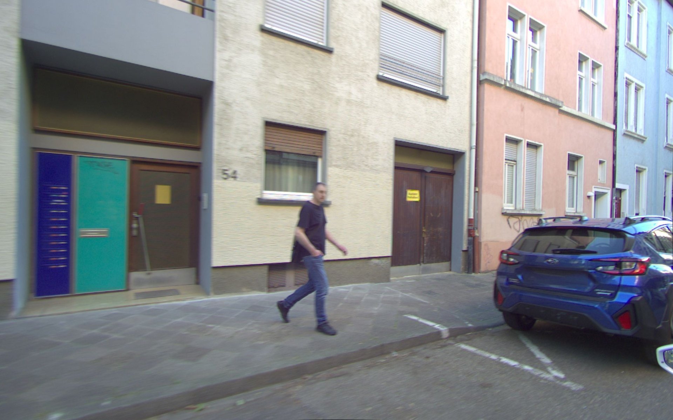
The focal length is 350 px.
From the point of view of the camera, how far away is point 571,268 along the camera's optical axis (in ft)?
12.5

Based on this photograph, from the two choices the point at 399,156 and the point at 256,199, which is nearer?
the point at 256,199

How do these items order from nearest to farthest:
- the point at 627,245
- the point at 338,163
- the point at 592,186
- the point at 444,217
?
1. the point at 627,245
2. the point at 338,163
3. the point at 444,217
4. the point at 592,186

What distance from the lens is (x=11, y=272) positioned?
4.11m

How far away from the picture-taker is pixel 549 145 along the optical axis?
10.7 meters

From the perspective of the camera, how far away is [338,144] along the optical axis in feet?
21.6

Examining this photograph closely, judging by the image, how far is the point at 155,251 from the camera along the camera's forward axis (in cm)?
577

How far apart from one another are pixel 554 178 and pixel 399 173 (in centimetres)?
650

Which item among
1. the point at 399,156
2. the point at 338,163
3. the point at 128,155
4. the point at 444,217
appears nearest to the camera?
the point at 128,155

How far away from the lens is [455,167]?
8.84 metres

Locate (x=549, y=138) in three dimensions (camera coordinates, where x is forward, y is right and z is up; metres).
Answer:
(10.64, 6.50, 2.21)

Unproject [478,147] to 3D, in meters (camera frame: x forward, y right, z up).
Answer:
(8.83, 3.58, 1.61)

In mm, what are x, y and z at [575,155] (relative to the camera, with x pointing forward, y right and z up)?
(12229, 8380, 1957)

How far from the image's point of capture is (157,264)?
579 cm

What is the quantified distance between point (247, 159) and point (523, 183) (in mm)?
8292

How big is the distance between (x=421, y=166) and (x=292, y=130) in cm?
350

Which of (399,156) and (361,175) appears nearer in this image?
(361,175)

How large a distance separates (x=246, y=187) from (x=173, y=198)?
1380 millimetres

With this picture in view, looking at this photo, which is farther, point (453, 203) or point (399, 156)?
point (453, 203)

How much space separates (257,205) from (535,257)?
13.4 feet

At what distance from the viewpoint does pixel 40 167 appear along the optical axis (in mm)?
4895

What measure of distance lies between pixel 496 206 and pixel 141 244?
27.1ft

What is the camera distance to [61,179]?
5025 millimetres
